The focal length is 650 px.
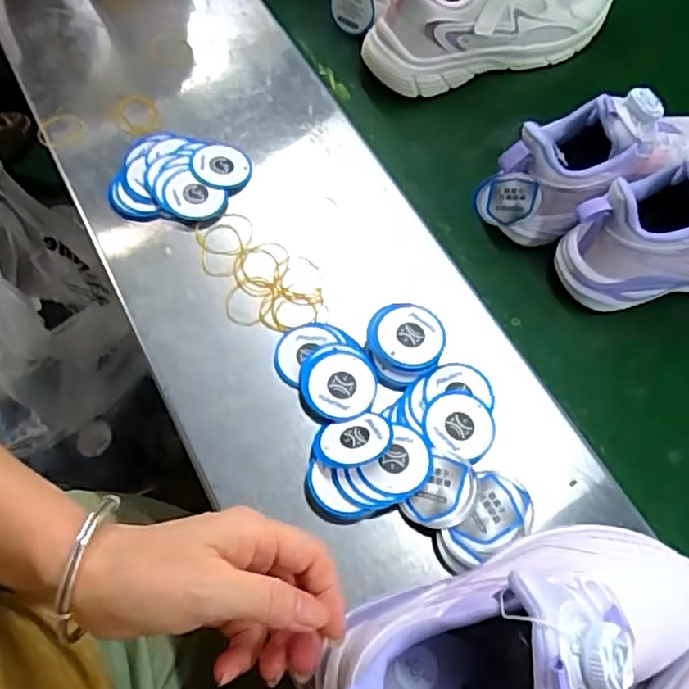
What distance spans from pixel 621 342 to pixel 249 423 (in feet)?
0.983

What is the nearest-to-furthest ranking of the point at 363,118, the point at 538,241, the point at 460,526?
the point at 460,526 → the point at 538,241 → the point at 363,118

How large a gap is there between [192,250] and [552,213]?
0.929 feet

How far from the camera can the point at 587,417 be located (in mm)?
488

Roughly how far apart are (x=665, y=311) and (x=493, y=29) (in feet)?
0.939

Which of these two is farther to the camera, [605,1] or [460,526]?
[605,1]

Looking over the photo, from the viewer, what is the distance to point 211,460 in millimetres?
427

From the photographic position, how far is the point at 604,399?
1.625 feet

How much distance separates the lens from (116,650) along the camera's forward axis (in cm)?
47.3

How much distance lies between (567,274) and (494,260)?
6.2cm

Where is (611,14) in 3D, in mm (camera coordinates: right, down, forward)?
(259, -321, 633)

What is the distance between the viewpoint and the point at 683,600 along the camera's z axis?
13.98 inches

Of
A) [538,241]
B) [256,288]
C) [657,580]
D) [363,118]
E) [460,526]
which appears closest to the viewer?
[657,580]

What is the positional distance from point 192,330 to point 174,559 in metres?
0.213

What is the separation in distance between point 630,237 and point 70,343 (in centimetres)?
55.5

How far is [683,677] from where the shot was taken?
1.157 feet

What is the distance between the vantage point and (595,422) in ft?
1.597

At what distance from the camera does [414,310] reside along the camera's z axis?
0.458 metres

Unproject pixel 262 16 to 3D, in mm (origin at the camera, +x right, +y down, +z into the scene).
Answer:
(-78, -312, 618)

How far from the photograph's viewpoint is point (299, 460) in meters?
0.423

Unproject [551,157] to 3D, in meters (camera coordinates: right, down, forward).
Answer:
(0.152, -0.137, 0.477)

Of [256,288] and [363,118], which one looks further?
[363,118]

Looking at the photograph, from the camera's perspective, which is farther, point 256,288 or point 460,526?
point 256,288
